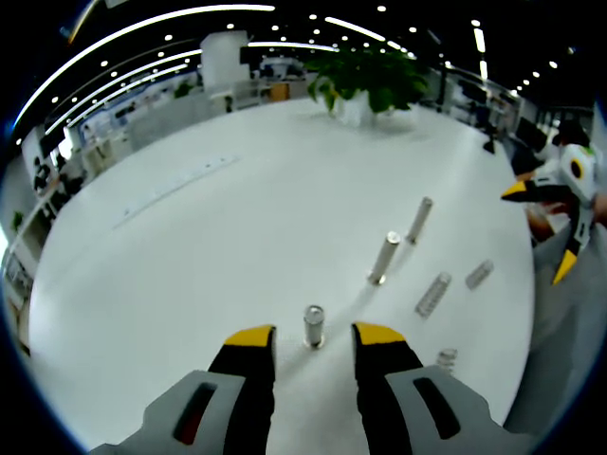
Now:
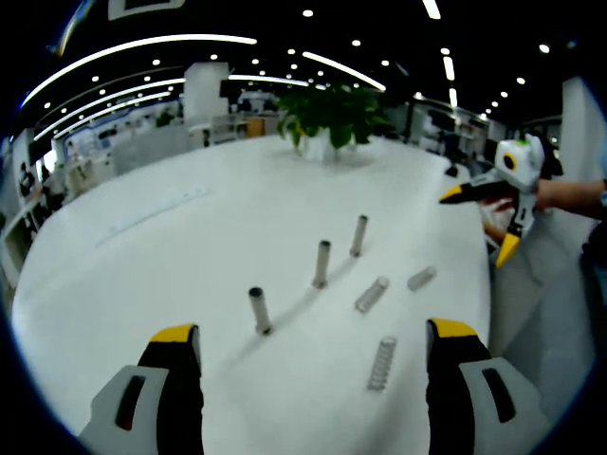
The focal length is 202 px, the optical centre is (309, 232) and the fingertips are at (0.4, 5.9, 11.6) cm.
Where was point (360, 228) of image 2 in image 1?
[423, 215]
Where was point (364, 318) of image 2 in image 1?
[425, 323]
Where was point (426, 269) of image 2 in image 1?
[483, 264]
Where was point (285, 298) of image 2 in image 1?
[339, 297]
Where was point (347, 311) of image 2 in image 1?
[408, 314]
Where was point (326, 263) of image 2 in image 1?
[389, 261]
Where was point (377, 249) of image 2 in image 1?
[433, 236]
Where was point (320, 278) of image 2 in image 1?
[378, 273]
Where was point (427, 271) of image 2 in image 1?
[484, 266]
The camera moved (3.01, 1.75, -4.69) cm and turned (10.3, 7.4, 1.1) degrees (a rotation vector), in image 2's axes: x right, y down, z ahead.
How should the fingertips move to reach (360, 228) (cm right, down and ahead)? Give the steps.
In image 1: (423, 215)
Lens distortion: too large to triangulate
Estimated depth ≈ 24.6 cm
Right of the camera ≈ 6.4 cm
Down from the camera ≈ -0.4 cm
From the fingertips = (right, down, depth) - fingertips = (6.4, -0.4, 24.6) - (0.4, 5.9, 11.6) = (6.0, -6.3, 13.0) cm
Between the fingers? no
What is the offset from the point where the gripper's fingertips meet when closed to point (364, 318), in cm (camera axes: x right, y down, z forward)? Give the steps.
In image 1: (425, 323)
Lens distortion: too large to triangulate
Estimated depth ≈ 18.9 cm
Right of the camera ≈ 5.7 cm
Down from the camera ≈ 8.8 cm
From the fingertips = (right, down, depth) - fingertips = (5.7, 8.8, 18.9) - (0.4, 5.9, 11.6) = (5.3, 2.9, 7.3) cm
Between the fingers? no
